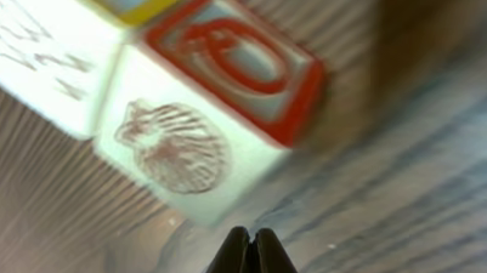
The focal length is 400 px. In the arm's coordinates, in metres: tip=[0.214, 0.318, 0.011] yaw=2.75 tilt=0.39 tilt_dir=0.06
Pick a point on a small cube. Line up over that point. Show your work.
Small cube: pixel (214, 53)
Spot straight below the gripper: (275, 191)
Error right in the picture ≈ -0.009 m
Error up in the picture ≈ 0.049 m
Picture right, in the arm's axes = (cos(yaw), sin(yaw)) = (cos(2.75), sin(2.75)) = (-0.924, 0.382)
Picture up, in the arm's axes = (-sin(yaw), cos(yaw)) = (-0.382, -0.924)
Move = error right × picture right + error up × picture up = -0.009 × (-0.924, 0.382) + 0.049 × (-0.382, -0.924) = (-0.010, -0.049) m
Goal = tip + move = (0.214, 0.318) + (-0.010, -0.049) = (0.204, 0.269) m
Distance to move = √((-0.010)² + (-0.049)²) = 0.050 m
Lined up before the move (within 0.02 m)? 0.050 ≥ 0.02, so no
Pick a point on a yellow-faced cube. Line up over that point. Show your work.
Yellow-faced cube: pixel (44, 23)
Spot straight below the gripper: (275, 191)
Error right in the picture ≈ -0.035 m
Error up in the picture ≈ 0.056 m
Picture right, in the arm's axes = (cos(yaw), sin(yaw)) = (cos(2.75), sin(2.75)) = (-0.924, 0.382)
Picture up, in the arm's axes = (-sin(yaw), cos(yaw)) = (-0.382, -0.924)
Move = error right × picture right + error up × picture up = -0.035 × (-0.924, 0.382) + 0.056 × (-0.382, -0.924) = (0.011, -0.065) m
Goal = tip + move = (0.214, 0.318) + (0.011, -0.065) = (0.225, 0.253) m
Distance to move = √(0.011² + (-0.065)²) = 0.066 m
Lined up before the move (within 0.02 m)? 0.066 ≥ 0.02, so no
